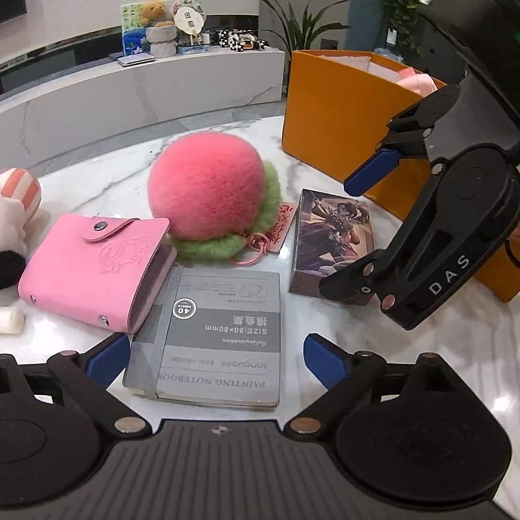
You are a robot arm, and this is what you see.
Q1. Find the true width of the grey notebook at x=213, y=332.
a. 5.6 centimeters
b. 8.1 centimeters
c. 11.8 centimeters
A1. b. 8.1 centimeters

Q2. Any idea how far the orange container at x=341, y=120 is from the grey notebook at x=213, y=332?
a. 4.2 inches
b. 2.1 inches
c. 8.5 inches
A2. c. 8.5 inches

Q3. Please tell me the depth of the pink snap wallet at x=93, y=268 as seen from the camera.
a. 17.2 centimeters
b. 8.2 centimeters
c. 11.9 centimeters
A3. a. 17.2 centimeters

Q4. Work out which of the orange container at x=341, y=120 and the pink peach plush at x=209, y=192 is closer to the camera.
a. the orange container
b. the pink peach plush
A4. b. the pink peach plush

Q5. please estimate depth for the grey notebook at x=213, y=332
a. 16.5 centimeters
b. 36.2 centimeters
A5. a. 16.5 centimeters

